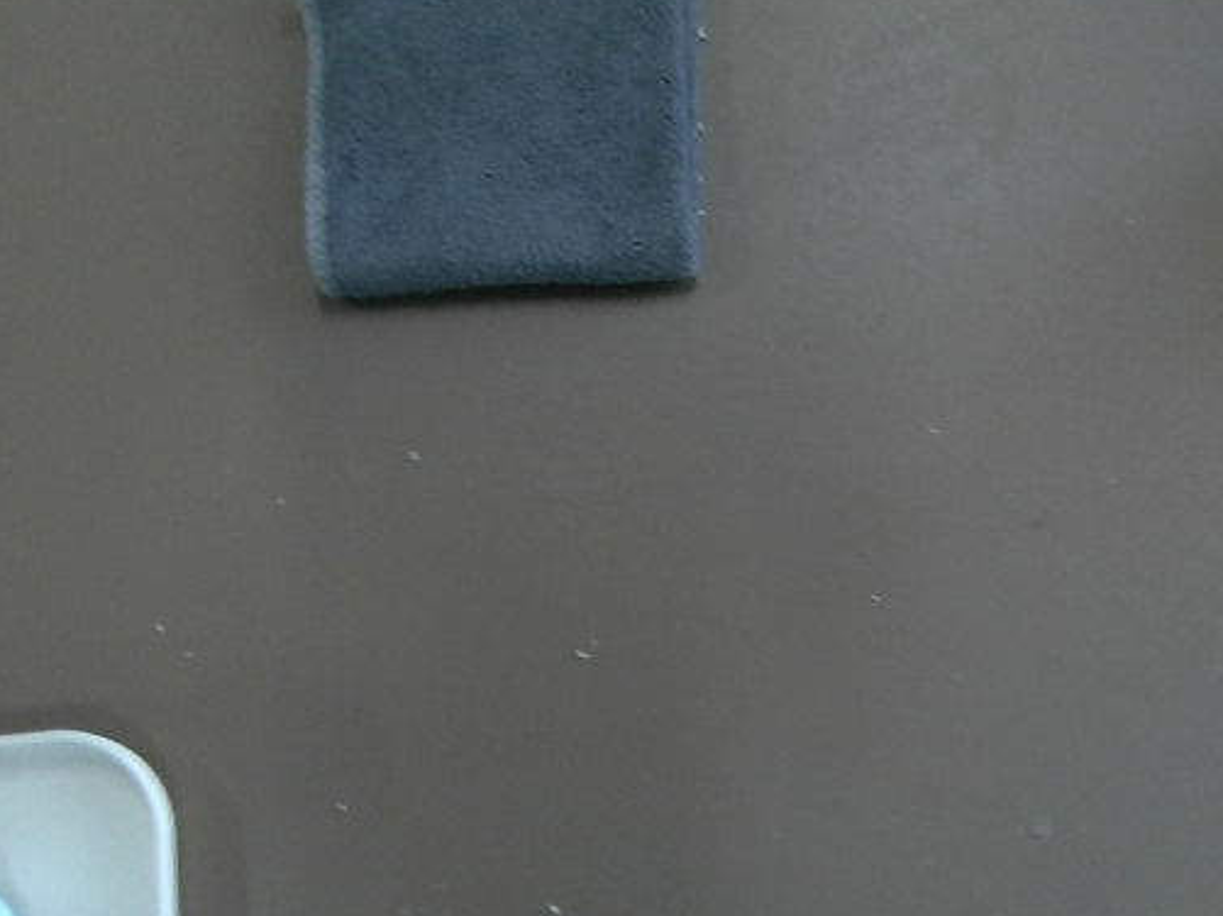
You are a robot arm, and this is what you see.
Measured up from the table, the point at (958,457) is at 0 mm.
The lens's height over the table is 351 mm.
